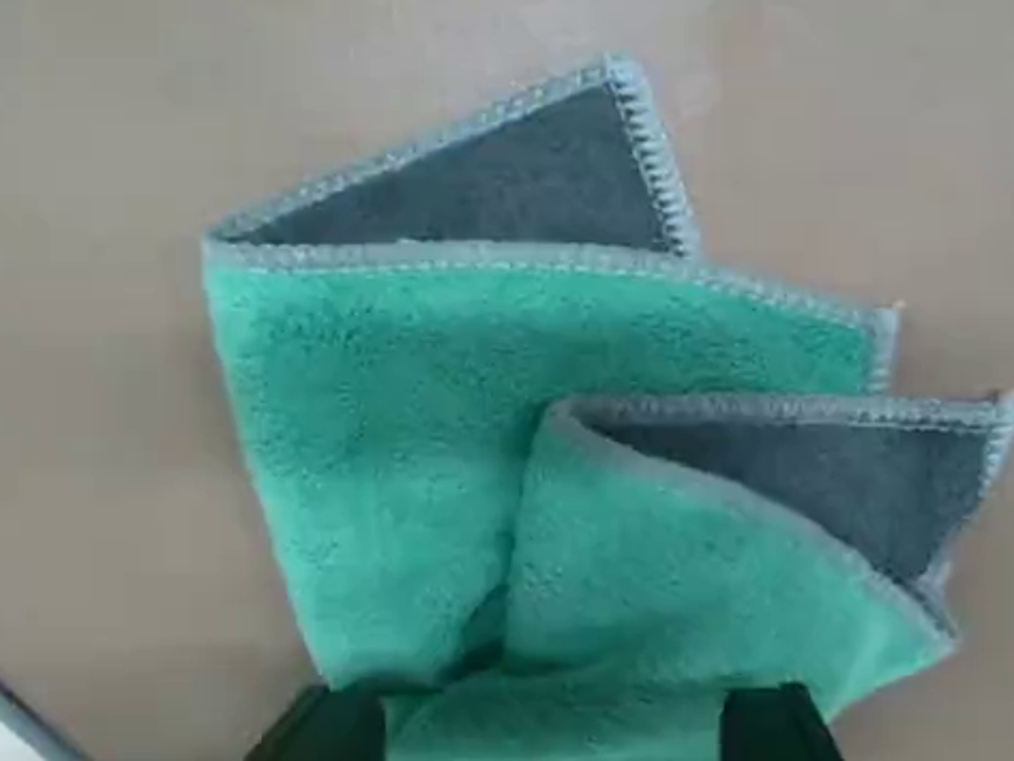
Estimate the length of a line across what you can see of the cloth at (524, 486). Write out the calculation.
Actual span ≈ 14.0 cm
Edges: (288, 587), (895, 329)
Span in pixels = √((895 - 288)² + (587 - 329)²) = 660 px
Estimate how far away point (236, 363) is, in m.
0.160
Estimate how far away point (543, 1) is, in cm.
15.5
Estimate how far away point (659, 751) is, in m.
0.173
